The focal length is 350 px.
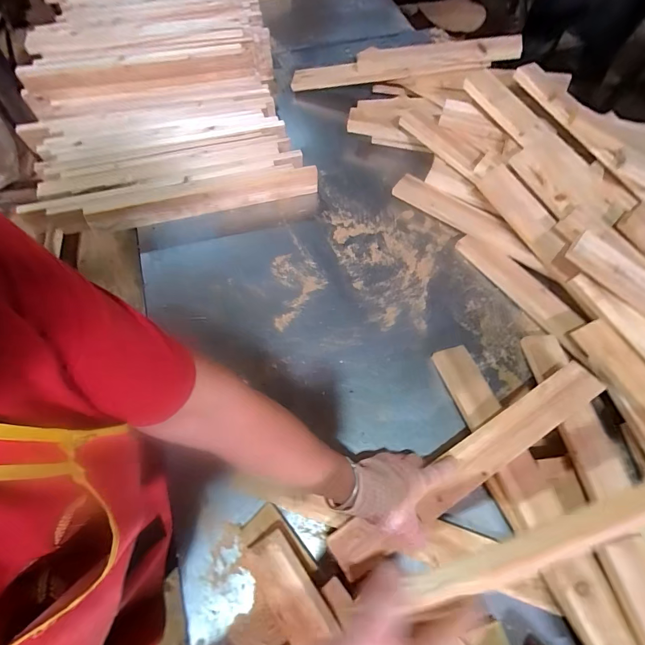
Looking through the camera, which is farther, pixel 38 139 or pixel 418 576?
pixel 38 139

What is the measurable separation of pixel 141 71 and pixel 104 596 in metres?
1.08

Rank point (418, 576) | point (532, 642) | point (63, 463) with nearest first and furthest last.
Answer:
point (63, 463), point (418, 576), point (532, 642)

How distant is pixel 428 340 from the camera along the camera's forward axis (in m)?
0.67

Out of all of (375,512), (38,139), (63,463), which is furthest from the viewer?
(38,139)

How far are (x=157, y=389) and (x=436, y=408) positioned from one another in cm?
47.3

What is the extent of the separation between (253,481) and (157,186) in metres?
0.62

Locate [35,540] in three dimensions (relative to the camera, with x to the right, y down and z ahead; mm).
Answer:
(-182, 139, 225)

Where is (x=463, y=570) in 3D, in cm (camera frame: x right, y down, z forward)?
(12.3, 21.7, 30.9)

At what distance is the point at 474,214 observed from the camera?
77.6cm

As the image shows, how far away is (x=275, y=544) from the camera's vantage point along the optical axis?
1.525 ft

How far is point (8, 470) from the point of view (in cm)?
19.9

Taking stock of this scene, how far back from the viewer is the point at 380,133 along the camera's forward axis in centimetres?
87.2

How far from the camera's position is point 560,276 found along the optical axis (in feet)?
2.24

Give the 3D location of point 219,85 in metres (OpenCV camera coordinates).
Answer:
(-0.264, -0.610, 0.913)

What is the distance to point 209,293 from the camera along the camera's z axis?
0.69 metres

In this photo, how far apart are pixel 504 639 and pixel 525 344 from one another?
45.4cm

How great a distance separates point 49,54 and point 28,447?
1121 millimetres

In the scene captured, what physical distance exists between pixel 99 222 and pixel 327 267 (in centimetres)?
48.5

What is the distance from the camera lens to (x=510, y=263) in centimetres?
73.3

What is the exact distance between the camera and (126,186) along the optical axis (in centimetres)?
76.0

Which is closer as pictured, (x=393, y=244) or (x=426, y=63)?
(x=393, y=244)

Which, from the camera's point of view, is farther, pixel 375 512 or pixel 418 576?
pixel 375 512
